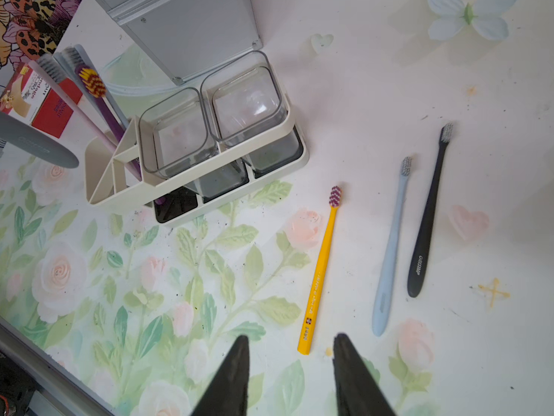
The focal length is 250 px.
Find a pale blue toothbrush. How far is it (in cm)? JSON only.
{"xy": [391, 246], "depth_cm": 28.0}
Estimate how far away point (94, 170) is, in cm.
27.9
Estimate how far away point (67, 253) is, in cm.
40.3
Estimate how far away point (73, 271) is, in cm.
39.2
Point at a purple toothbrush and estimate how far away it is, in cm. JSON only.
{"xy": [107, 109], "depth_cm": 25.1}
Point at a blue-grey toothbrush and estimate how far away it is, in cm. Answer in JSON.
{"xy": [73, 56], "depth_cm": 21.4}
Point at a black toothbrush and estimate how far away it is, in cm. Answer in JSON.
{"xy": [426, 214], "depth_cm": 27.8}
